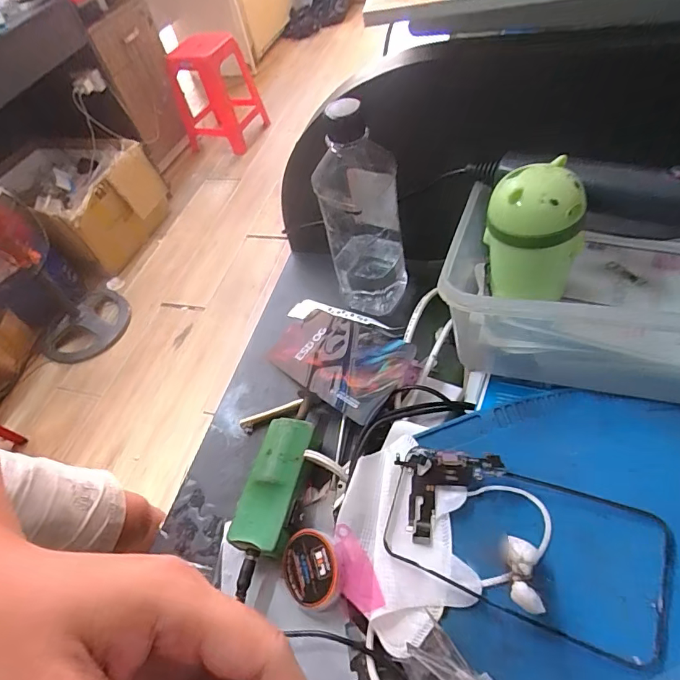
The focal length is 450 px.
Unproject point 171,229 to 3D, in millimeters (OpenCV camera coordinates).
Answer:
(-736, -484, 1984)

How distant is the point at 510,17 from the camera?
304mm

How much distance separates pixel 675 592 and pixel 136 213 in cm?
201.4

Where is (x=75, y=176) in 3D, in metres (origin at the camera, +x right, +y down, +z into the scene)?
(-1.143, -0.706, 1.961)

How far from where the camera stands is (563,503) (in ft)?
0.850

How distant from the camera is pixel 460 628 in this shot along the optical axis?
0.867ft

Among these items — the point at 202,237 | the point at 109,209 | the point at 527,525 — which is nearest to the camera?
the point at 527,525

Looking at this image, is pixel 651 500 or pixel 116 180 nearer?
pixel 651 500

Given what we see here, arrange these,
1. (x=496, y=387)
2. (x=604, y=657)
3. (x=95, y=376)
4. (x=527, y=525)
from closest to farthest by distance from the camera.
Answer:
(x=604, y=657)
(x=527, y=525)
(x=496, y=387)
(x=95, y=376)

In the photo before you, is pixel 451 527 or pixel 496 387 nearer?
pixel 451 527

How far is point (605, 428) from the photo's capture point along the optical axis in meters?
0.274

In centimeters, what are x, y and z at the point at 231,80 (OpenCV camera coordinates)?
(-57.6, -137.7, 240.3)

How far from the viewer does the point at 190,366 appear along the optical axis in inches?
61.15

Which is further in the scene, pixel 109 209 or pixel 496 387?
pixel 109 209

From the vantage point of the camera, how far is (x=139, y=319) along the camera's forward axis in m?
1.683

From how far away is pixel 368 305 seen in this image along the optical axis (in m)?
0.453

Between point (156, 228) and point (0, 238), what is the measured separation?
2.107 feet

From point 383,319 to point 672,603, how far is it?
0.291 m

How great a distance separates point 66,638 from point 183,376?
4.757ft

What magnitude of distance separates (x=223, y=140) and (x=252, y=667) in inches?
95.18

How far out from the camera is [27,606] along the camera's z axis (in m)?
0.154

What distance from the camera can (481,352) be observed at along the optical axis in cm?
31.6

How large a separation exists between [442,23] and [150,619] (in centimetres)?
39.3
